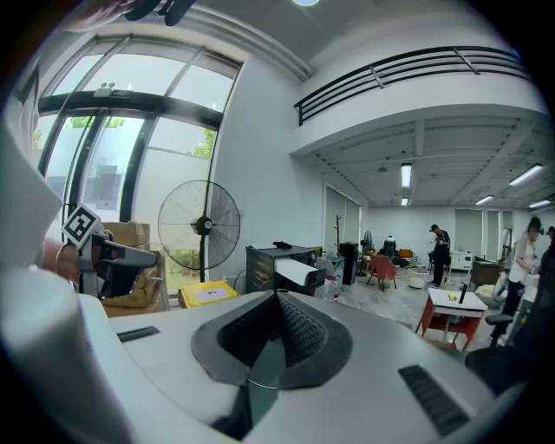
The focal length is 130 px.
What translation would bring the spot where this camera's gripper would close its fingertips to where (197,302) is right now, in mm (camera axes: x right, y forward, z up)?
(-521, 597, -457)

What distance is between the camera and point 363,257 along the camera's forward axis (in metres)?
3.805

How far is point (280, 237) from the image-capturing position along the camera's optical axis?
2062mm

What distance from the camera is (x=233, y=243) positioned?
1317 mm

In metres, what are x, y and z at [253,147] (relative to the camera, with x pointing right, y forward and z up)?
(-0.348, 1.694, 1.088)

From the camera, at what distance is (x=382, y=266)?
2.472 meters

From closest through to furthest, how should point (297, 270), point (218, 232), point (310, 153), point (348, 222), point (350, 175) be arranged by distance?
point (297, 270), point (218, 232), point (310, 153), point (350, 175), point (348, 222)

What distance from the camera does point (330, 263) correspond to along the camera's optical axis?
7.189 ft

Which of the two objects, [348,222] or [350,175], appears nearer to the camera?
[350,175]

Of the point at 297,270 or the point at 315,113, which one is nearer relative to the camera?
the point at 297,270

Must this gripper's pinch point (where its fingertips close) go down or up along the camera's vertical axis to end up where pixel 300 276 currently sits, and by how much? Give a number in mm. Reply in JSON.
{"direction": "down", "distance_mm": 295}

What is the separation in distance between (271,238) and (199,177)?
1.345 m

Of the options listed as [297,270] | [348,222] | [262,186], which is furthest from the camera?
[348,222]

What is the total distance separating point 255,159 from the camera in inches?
67.92

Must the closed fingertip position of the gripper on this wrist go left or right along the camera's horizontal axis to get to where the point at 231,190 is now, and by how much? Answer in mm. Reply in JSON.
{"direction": "left", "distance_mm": 570}

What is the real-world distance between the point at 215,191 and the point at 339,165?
2.787 meters

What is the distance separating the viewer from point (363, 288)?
2.615m

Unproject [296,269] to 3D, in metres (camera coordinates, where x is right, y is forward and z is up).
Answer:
(0.130, 0.915, -0.326)

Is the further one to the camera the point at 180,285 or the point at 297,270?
the point at 180,285

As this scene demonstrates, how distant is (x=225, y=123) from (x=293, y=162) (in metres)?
1.288

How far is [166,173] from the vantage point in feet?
4.198

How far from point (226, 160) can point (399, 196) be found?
555.0 centimetres

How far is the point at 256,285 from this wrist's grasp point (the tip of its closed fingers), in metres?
1.216

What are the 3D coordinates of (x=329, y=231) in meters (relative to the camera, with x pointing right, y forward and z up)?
(1.290, 3.192, -0.174)

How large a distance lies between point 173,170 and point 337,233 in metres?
3.148

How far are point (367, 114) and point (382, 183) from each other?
2.847 meters

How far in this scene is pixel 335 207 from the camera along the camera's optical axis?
3.488m
